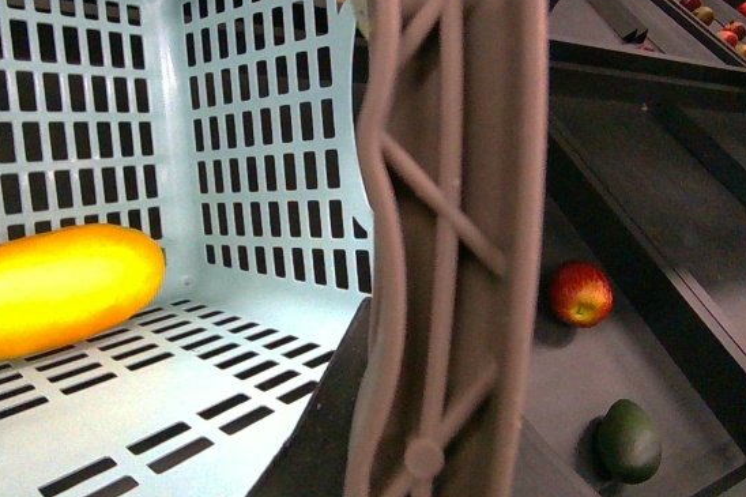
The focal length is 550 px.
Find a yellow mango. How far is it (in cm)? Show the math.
Position in the image: (30, 294)
Edges: (21, 238), (48, 349)
Span in the image = √((48 - 21)² + (349 - 238)²) = 114 px
Physical span ≈ 5.6 cm
Distance from the camera = focal length · physical span / span in the image = 550 · 5.6 / 114 = 27.0 cm
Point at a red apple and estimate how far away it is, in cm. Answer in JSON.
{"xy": [580, 292], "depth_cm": 69.6}
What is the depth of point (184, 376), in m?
0.247
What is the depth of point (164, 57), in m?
0.335
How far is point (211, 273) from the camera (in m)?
0.339
